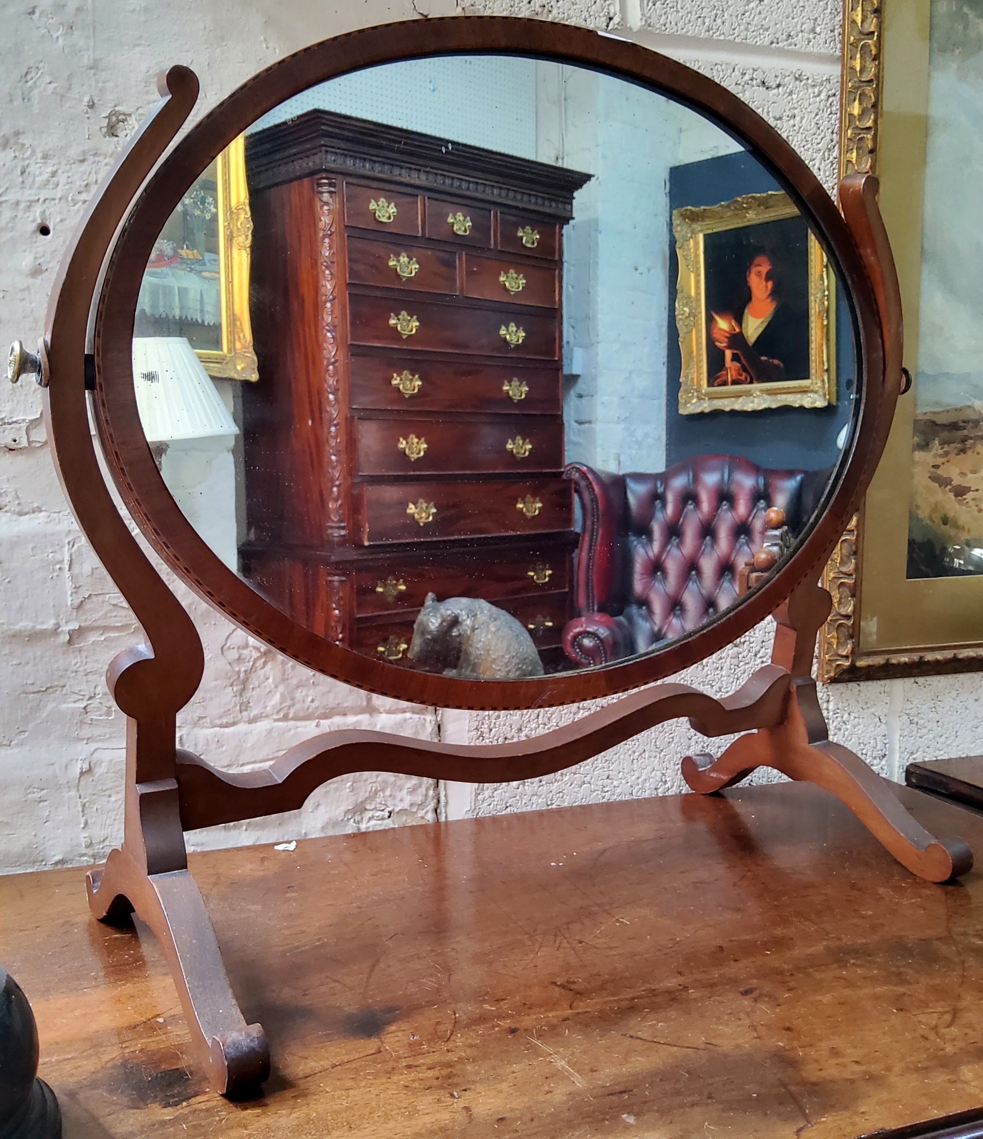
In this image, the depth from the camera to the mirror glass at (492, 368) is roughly 103.3 cm.
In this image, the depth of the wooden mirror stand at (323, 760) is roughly 103.3 cm.
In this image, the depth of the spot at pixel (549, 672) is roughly 106.0 cm.
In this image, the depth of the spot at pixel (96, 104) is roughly 115.5 cm.
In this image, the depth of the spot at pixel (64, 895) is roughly 110.6 cm.
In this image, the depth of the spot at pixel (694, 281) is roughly 108.4 cm.
